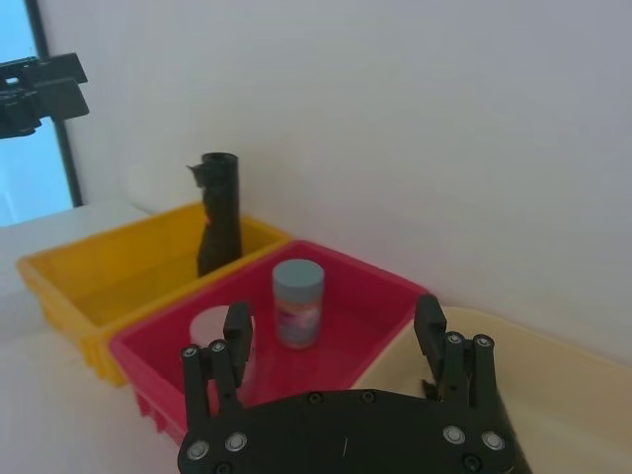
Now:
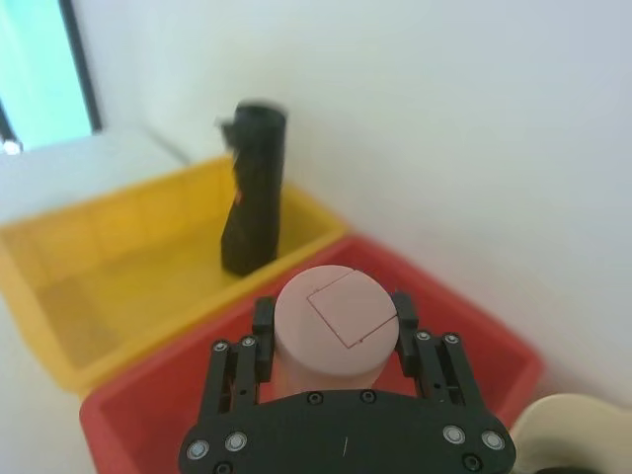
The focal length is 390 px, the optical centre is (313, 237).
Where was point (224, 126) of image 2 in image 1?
[194, 168]
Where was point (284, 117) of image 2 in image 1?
[236, 158]
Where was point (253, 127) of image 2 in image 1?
[215, 165]
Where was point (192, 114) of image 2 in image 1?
[165, 178]
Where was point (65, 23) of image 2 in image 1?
[52, 125]
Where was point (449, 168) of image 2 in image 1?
[348, 176]
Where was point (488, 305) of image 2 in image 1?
[392, 268]
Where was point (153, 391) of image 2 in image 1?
[156, 340]
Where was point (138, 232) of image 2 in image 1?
[129, 263]
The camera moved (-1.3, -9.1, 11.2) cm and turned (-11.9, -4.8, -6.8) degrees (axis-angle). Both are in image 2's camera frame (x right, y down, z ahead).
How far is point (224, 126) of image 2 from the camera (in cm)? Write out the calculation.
In image 1: (194, 168)
Lens distortion: small
Corrected for the turn = (194, 168) rotated by (11.9, 4.8, 6.8) degrees = (237, 70)
Parallax in y = 70 - 126 = -56 px
Pixels from centre = 70 - 237 = -167 px
Depth = (focal length * move down - pixels from centre * move ahead) / parallax = (390 * (-9.1) - (-167) * 11.2) / (-56) = (-3549 - (-1870.4)) / (-56) = -1678.6 / (-56) = 30.0 cm
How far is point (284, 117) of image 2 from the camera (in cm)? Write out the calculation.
In image 1: (236, 158)
Lens distortion: small
Corrected for the turn = (236, 158) rotated by (11.9, 4.8, 6.8) degrees = (281, 63)
Parallax in y = 63 - 117 = -54 px
Pixels from centre = 63 - 237 = -174 px
Depth = (focal length * move down - pixels from centre * move ahead) / parallax = (390 * (-9.1) - (-174) * 11.2) / (-54) = (-3549 - (-1948.8)) / (-54) = -1600.2 / (-54) = 29.6 cm
